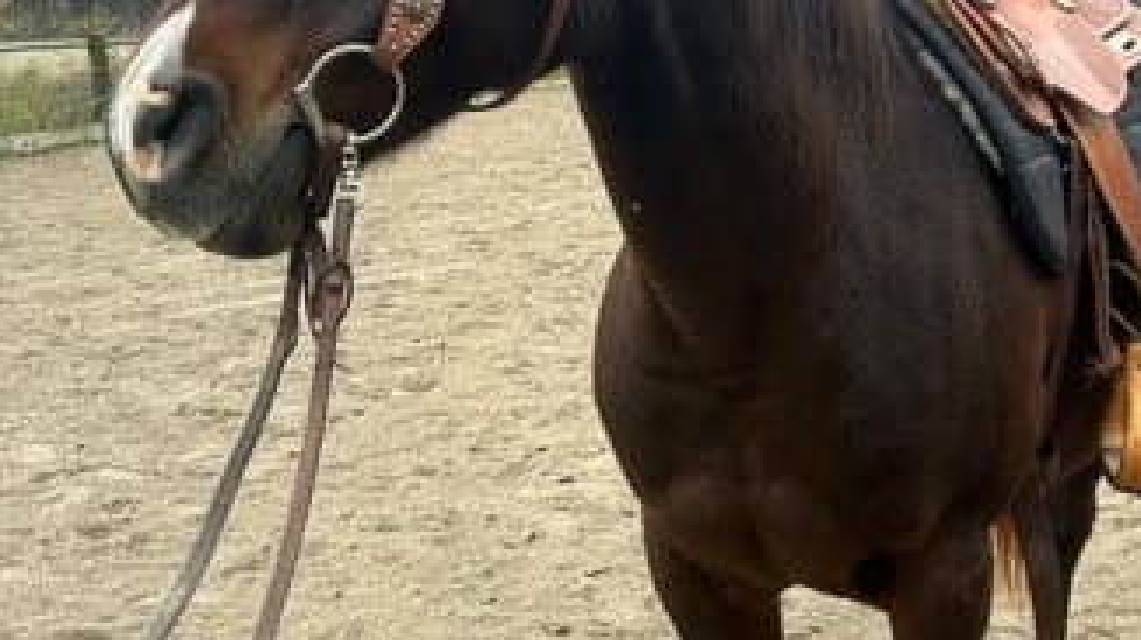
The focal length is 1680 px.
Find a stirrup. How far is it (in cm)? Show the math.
Location: (1139, 424)
Edge pixels: (1135, 491), (1139, 340)
Span in pixels = √((1139 - 1135)² + (491 - 340)²) = 151 px
Real span ≈ 19.1 cm
Depth = focal length · real span / span in pixels = 1680 · 19.1 / 151 = 212.5 cm
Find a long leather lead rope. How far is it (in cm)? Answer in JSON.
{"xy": [309, 306], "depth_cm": 147.4}
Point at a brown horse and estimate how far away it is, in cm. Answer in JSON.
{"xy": [726, 190], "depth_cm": 169.6}
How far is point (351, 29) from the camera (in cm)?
143.1
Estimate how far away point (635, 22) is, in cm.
162.5
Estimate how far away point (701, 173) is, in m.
1.683
